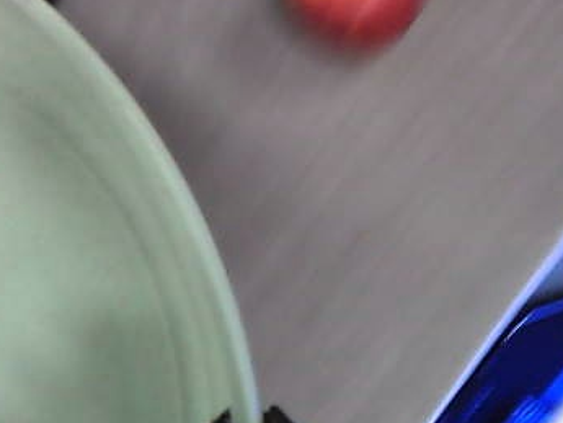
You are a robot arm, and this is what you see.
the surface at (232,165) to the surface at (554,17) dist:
0.20 m
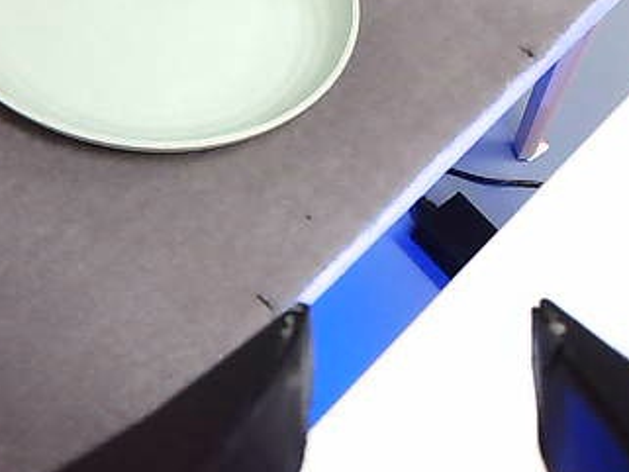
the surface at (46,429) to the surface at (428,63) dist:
0.25 m
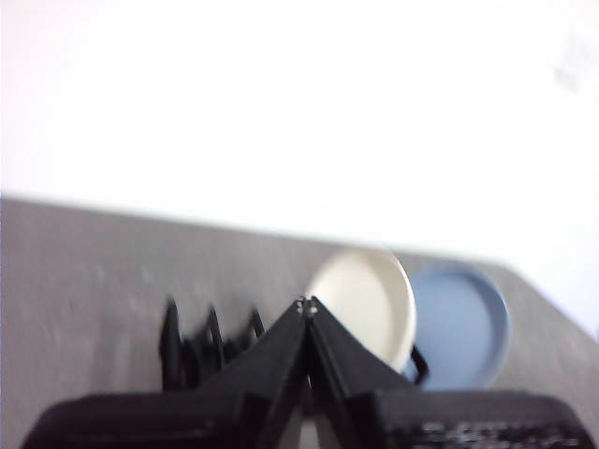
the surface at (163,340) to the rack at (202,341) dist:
0.05 m
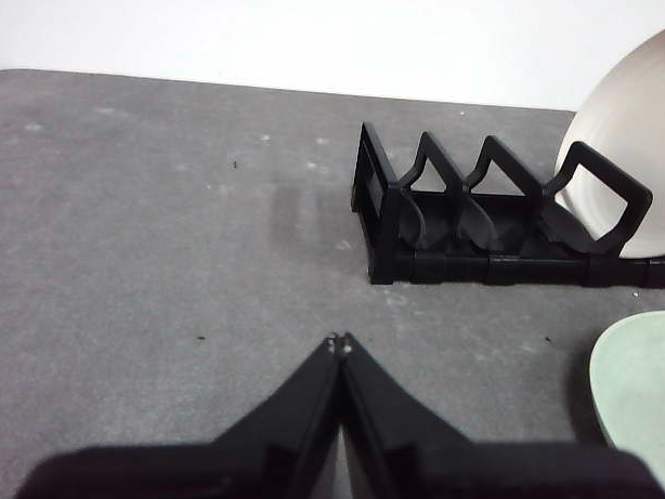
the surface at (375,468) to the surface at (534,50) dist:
0.74 m
